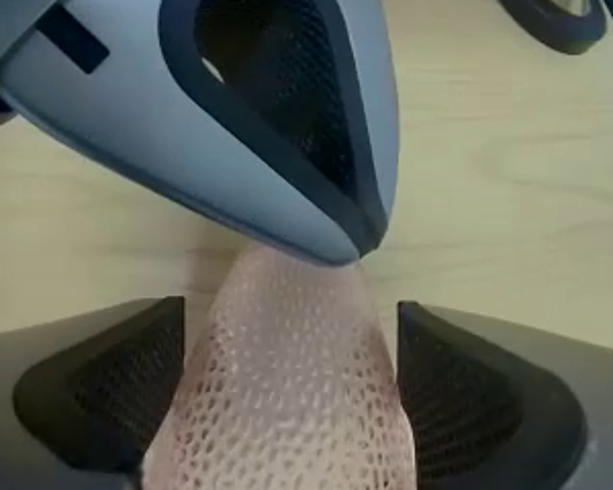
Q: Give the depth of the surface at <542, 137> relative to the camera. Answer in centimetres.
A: around 18.7 centimetres
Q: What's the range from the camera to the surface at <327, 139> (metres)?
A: around 0.099 metres
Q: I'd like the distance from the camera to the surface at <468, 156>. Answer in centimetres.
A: around 18.0 centimetres
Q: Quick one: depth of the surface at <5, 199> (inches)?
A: around 5.8 inches
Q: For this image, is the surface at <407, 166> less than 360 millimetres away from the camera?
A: yep
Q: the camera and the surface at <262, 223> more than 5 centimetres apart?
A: yep
